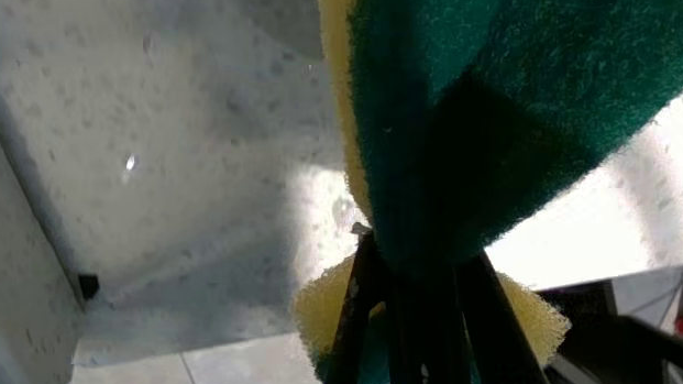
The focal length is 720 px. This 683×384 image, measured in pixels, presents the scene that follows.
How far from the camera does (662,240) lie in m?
0.21

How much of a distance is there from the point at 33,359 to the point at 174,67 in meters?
0.08

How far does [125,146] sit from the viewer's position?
0.600 feet

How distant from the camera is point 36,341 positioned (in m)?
0.18

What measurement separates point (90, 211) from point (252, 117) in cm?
5.1

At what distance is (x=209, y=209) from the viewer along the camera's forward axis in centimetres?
19.4

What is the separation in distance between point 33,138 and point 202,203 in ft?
0.14

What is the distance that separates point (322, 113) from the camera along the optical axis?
0.18 metres

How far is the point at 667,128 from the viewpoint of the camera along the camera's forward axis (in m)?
0.19

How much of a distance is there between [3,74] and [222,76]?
0.165 ft

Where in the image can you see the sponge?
(509, 35)

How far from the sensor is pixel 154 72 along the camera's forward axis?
6.87 inches

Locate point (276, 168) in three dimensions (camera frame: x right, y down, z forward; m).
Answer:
(-0.017, -0.006, 0.190)

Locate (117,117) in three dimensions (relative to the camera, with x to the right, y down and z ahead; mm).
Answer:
(-55, -18, 179)

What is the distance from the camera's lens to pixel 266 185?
192mm
